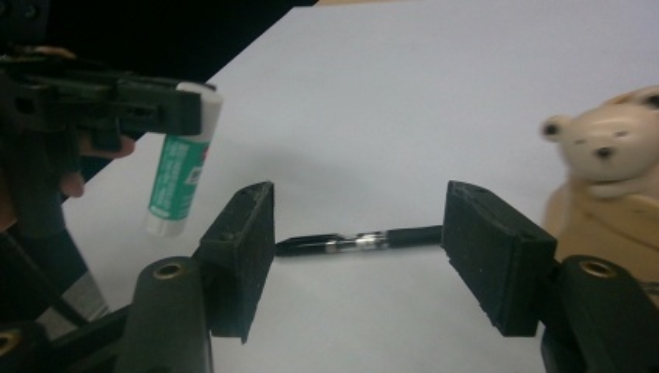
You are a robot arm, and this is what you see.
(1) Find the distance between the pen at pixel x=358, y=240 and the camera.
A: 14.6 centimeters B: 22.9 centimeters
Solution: B
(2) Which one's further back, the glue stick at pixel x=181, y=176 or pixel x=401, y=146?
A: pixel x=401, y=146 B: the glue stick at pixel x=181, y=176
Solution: A
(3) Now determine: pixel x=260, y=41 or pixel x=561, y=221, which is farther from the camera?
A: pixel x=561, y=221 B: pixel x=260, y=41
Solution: B
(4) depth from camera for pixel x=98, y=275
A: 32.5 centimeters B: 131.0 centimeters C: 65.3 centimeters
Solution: A
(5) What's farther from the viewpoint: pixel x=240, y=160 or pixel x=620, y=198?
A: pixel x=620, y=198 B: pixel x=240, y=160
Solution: B
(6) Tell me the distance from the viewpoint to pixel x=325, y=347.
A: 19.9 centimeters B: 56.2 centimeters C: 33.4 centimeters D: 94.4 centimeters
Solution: A
